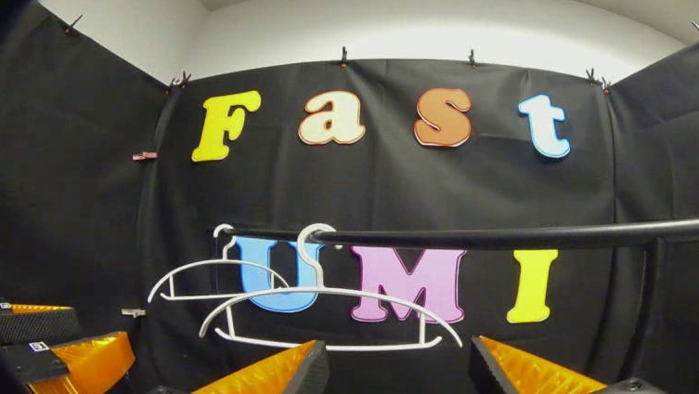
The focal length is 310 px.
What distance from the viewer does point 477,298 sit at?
817 millimetres

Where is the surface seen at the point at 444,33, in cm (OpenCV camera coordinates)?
(41.3, -89.0, 116.5)

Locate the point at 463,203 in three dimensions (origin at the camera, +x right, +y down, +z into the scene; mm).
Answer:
(365, 24, 902)

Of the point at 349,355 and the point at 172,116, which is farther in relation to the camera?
the point at 172,116

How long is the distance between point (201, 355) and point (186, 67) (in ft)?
4.85

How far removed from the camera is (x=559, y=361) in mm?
708

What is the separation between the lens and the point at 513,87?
0.98 metres

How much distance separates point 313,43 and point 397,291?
124.6cm

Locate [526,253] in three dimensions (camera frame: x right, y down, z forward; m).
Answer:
(0.566, 0.205, 0.818)

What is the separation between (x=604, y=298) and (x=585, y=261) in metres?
0.20

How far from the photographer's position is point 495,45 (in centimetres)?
110.9

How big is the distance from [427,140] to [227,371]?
1224 millimetres

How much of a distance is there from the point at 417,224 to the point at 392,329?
39.2 cm

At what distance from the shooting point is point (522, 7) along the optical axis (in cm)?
115.5

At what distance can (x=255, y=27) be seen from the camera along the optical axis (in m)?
1.25

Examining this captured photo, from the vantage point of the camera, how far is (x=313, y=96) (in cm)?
107.7

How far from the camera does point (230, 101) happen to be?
1099 mm

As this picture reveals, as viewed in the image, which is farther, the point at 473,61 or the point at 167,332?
the point at 473,61

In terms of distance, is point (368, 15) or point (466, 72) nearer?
point (466, 72)

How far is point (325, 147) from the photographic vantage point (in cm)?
101.7

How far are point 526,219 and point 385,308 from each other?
0.57 m
